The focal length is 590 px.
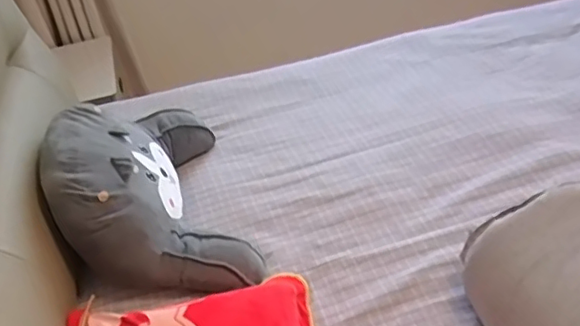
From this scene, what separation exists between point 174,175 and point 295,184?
0.294 metres

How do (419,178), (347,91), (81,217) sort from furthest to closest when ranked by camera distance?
(347,91), (419,178), (81,217)

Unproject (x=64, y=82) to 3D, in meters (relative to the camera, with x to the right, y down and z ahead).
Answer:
(-0.630, -0.225, 1.643)

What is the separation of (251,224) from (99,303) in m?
0.373

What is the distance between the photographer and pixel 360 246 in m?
1.275

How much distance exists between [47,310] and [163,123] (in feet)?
2.039

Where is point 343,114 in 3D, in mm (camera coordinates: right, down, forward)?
(154, -140, 1696)

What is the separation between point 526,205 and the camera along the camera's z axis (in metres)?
1.026

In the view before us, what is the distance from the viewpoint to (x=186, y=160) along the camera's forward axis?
61.65 inches

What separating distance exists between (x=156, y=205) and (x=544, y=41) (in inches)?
53.24

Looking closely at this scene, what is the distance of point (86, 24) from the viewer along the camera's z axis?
7.691 ft

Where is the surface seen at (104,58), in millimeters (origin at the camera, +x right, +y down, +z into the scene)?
(-762, -429, 2414)

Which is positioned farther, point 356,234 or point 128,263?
point 356,234

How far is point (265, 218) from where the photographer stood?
54.30 inches

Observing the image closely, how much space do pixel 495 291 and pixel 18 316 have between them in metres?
0.786

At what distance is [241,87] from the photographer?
184.6cm

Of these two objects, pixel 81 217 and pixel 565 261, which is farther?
pixel 81 217

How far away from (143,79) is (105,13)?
0.349m

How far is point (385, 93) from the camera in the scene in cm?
174.7

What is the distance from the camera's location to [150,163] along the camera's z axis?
134.7 cm

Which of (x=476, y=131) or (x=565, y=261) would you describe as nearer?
(x=565, y=261)

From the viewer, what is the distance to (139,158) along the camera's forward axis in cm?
132.3

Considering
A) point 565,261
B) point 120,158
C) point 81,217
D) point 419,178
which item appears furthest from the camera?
point 419,178
